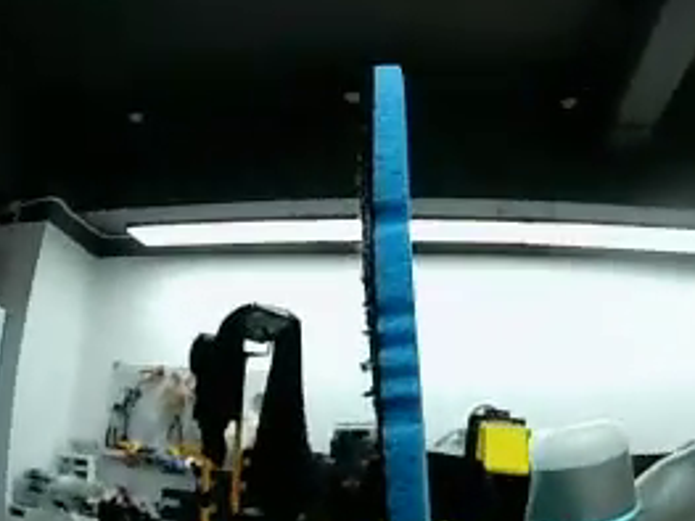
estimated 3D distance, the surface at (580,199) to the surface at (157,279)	2.83 m
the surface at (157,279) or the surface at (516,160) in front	the surface at (516,160)
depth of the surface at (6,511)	2.51 m
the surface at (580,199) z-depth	3.12 m
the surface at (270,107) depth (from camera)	3.48 m
